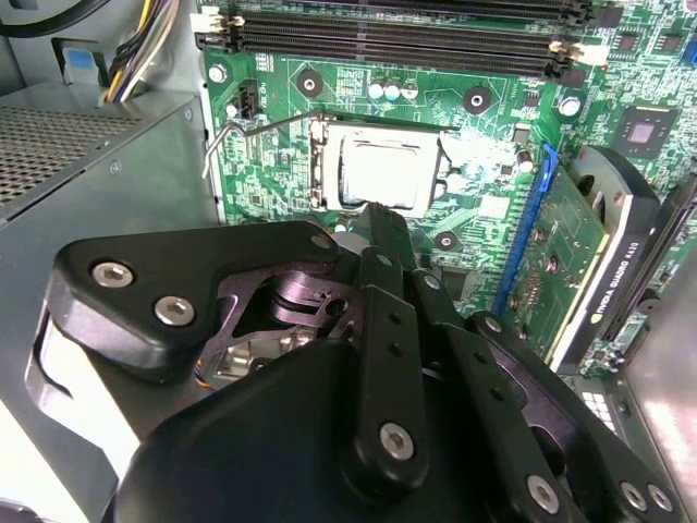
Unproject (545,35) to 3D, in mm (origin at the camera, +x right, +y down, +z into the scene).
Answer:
(77, -87, 166)

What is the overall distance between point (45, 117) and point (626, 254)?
0.768 feet

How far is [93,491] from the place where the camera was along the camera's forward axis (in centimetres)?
16.9

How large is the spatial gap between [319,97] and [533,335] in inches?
5.69

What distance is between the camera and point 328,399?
74 mm

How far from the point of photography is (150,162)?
0.182m

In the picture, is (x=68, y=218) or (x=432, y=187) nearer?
(x=68, y=218)

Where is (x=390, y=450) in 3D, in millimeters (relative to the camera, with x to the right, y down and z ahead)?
(6, 27, 62)

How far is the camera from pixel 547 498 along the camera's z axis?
0.063 meters

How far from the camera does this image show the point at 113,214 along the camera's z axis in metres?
0.162

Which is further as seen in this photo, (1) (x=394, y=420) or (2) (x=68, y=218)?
(2) (x=68, y=218)

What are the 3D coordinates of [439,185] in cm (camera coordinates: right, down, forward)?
(4.5, -3.6, 21.2)

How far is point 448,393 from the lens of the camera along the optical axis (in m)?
0.088

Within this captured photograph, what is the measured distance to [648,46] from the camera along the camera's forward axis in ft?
0.543

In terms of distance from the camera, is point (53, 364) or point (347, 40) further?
point (347, 40)

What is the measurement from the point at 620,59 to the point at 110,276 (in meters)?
0.196

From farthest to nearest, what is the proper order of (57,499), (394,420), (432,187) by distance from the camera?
1. (432,187)
2. (57,499)
3. (394,420)

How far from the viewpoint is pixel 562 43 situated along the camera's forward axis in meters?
0.160

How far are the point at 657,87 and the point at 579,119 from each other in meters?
0.029

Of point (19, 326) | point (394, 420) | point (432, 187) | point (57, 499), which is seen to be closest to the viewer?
point (394, 420)

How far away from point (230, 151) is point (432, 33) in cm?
11.3

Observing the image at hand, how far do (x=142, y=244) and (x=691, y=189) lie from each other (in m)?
0.213

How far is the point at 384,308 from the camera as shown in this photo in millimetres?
95
